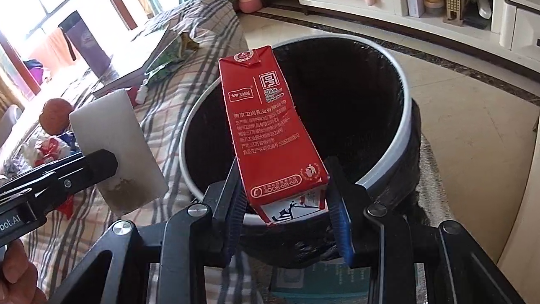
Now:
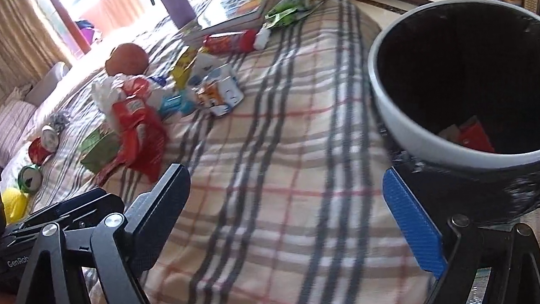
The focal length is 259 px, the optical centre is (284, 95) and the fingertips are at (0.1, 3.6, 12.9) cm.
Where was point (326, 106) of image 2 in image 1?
[163, 158]
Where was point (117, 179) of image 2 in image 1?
[50, 217]
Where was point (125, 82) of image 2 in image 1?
[44, 142]
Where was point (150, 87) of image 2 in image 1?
[59, 145]
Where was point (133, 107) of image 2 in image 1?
[48, 164]
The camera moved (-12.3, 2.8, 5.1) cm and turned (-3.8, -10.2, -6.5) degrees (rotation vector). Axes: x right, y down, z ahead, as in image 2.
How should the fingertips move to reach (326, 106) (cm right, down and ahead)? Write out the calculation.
Same point in image 1: (163, 158)
Lens distortion: too large to triangulate
Depth by eye ≈ 21.8 cm
Right of the camera = (x - centre x) × depth / focal length = (326 - 284) × 21.8 / 259 = 3.5 cm
Down from the camera = (y - centre y) × depth / focal length = (106 - 95) × 21.8 / 259 = 0.9 cm
From the fingertips = (right, down, depth) - fingertips = (3.5, 0.9, 21.8) - (0.1, 3.6, 12.9) = (3.4, -2.7, 8.9) cm
Between the fingers? no
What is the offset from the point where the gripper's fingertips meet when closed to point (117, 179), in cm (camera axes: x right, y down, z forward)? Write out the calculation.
Same point in image 1: (50, 217)
Lens distortion: too large to triangulate
Depth by eye ≈ 24.7 cm
Right of the camera ≈ -19.7 cm
Down from the camera ≈ 9.9 cm
From the fingertips = (right, down, depth) - fingertips = (-19.7, 9.9, 24.7) - (0.1, 3.6, 12.9) = (-19.8, 6.3, 11.8) cm
Between the fingers? no
